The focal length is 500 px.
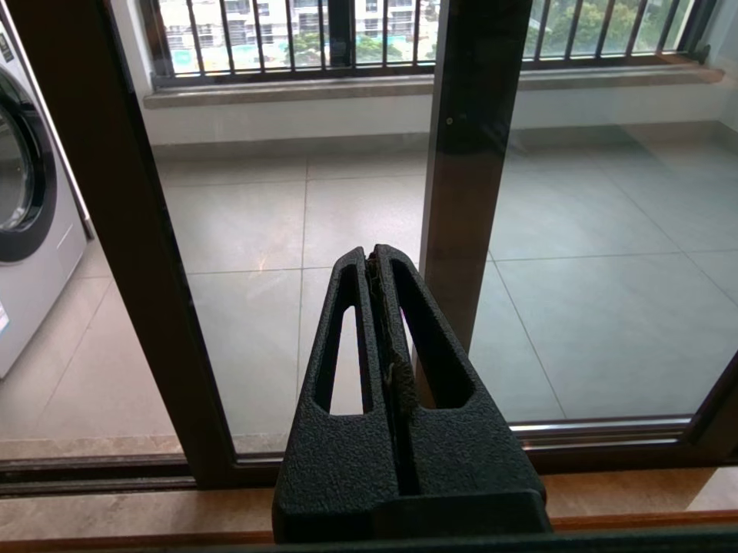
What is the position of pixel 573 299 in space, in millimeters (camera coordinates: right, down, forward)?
(281, 33, 707)

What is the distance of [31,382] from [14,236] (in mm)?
389

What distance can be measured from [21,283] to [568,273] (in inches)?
48.98

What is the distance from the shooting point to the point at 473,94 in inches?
20.04

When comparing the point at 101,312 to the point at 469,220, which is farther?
the point at 101,312

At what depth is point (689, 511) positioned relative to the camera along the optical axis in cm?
88.5

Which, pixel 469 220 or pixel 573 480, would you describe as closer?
pixel 469 220

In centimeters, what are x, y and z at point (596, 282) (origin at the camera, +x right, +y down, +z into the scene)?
(30.4, 0.8, 68.7)

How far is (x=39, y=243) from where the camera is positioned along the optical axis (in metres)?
1.22

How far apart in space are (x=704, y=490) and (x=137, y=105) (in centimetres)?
108.8

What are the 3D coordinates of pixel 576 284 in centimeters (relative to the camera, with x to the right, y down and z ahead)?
(27.8, 1.1, 68.8)

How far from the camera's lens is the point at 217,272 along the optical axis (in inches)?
26.65

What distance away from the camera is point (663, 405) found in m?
0.87

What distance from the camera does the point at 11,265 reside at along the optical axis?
1131 mm

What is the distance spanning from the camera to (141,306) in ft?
2.16

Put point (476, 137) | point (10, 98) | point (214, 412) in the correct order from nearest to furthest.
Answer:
point (476, 137), point (214, 412), point (10, 98)

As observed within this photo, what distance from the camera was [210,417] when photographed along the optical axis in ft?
2.70

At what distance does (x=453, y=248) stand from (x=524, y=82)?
0.698ft

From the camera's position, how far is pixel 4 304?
1116 mm

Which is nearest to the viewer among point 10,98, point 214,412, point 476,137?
point 476,137

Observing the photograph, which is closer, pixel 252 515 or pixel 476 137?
pixel 476 137

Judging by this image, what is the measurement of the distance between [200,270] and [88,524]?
0.60m

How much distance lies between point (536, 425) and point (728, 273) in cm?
38.1
